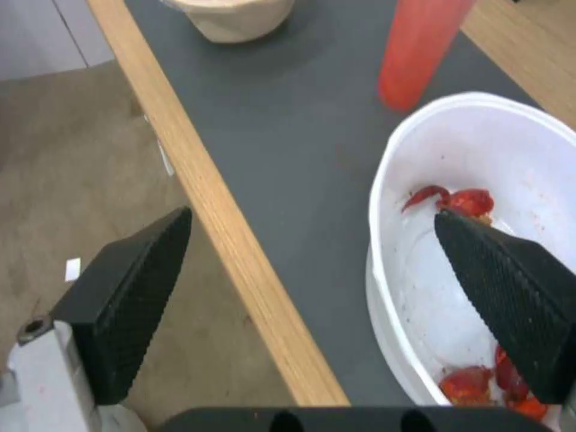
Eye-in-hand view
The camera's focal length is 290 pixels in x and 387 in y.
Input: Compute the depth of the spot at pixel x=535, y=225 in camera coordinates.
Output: about 0.290 m
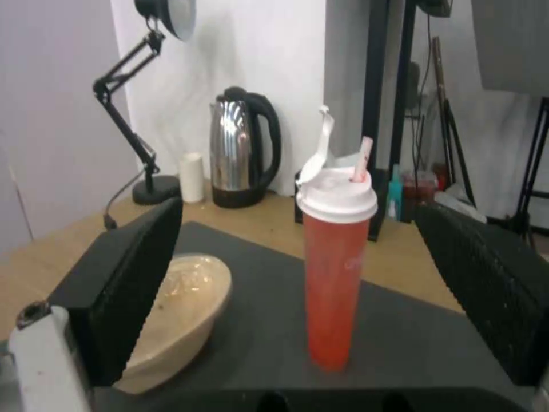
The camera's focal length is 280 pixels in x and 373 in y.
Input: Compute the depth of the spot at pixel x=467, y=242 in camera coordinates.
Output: about 0.091 m
